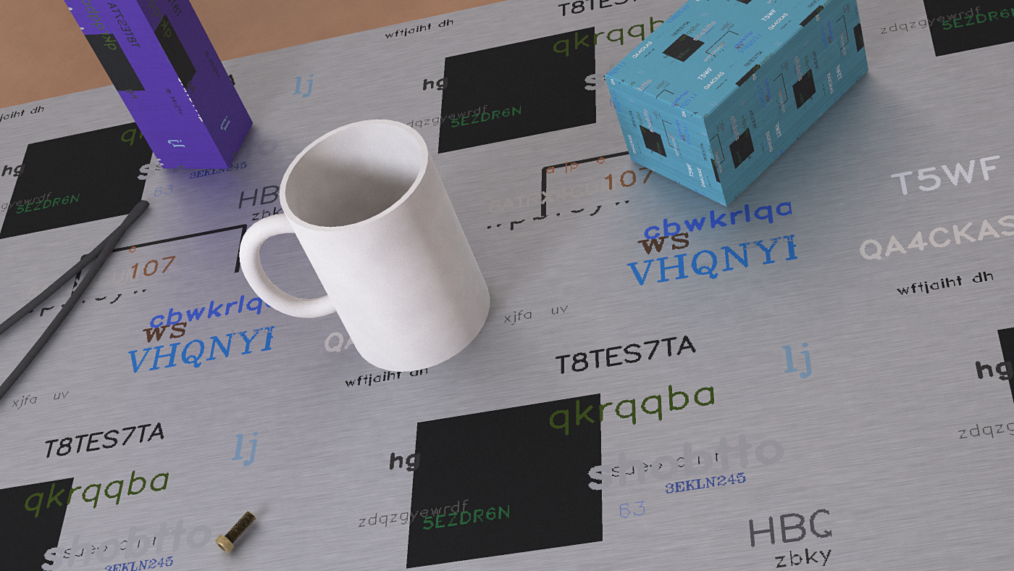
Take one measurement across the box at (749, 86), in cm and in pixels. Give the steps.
Physical size ≈ 9.3 cm
Edges: (677, 11), (798, 136)
Size in the image = √((798 - 677)² + (136 - 11)²) = 174 px
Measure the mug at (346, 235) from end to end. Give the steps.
Physical size ≈ 12.5 cm
Edges: (308, 146), (404, 371)
Size in the image = √((404 - 308)² + (371 - 146)²) = 245 px
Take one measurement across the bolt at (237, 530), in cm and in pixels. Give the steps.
Physical size ≈ 2.3 cm
Edges: (220, 547), (253, 515)
Size in the image = √((253 - 220)² + (547 - 515)²) = 46 px
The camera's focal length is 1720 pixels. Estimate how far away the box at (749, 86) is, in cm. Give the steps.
Distance from the camera = focal length · physical size / size in the image = 1720 · 9.3 / 174 = 91.9 cm
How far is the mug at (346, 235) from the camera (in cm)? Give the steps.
Distance from the camera = focal length · physical size / size in the image = 1720 · 12.5 / 245 = 87.8 cm
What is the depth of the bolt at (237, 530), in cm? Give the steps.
Distance from the camera = focal length · physical size / size in the image = 1720 · 2.3 / 46 = 86.0 cm
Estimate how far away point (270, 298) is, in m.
0.884
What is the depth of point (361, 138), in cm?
86.5
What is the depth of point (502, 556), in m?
0.790
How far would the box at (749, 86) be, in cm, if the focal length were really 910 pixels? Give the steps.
Distance from the camera = focal length · physical size / size in the image = 910 · 9.3 / 174 = 48.6 cm
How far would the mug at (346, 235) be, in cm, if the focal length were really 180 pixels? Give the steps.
Distance from the camera = focal length · physical size / size in the image = 180 · 12.5 / 245 = 9.2 cm
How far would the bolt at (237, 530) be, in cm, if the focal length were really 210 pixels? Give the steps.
Distance from the camera = focal length · physical size / size in the image = 210 · 2.3 / 46 = 10.5 cm
